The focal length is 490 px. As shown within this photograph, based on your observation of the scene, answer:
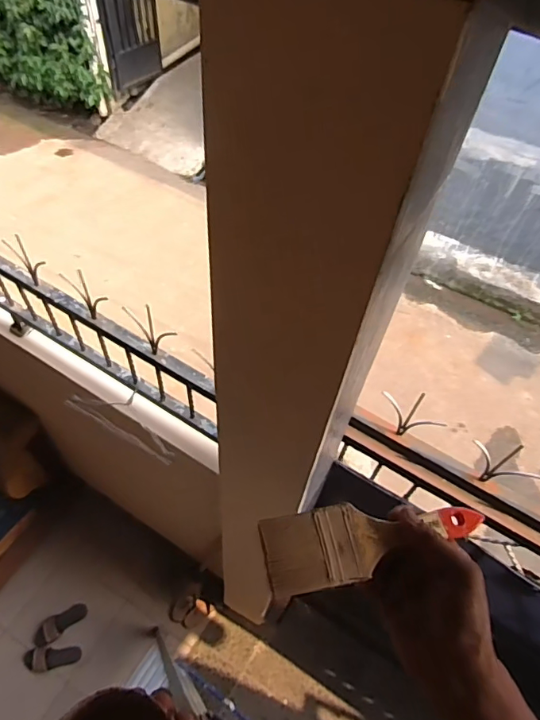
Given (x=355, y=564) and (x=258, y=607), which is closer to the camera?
(x=355, y=564)

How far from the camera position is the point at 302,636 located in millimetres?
2218

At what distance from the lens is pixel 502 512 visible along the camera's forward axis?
1059 mm

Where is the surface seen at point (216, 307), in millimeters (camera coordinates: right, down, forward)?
(-71, -69, 656)

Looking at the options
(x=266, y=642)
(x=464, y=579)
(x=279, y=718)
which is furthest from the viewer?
(x=266, y=642)

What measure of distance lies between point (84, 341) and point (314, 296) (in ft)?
3.413

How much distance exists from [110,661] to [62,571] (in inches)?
17.58

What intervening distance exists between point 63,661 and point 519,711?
2.248 metres

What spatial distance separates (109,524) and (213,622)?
25.80 inches

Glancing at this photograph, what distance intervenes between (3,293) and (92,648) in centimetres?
156.4

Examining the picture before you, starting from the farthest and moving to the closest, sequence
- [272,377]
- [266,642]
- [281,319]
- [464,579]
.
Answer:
[266,642] → [272,377] → [281,319] → [464,579]

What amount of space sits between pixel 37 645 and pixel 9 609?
0.692ft

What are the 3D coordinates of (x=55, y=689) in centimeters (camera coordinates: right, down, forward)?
(-87.5, 134.6, 202.0)

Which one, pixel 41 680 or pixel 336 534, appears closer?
pixel 336 534

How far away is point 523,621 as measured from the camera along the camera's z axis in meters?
1.310

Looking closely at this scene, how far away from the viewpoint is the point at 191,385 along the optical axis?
1.184 meters

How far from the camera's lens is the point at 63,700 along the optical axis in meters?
1.987

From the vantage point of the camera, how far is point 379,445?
1117mm

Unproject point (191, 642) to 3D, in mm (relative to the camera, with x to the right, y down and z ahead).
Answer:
(-345, 1245, 2178)

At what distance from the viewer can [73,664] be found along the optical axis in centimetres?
207.9

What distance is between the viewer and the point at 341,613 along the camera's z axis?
225.4 cm

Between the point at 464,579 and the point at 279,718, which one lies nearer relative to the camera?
the point at 464,579

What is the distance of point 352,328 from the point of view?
530 mm
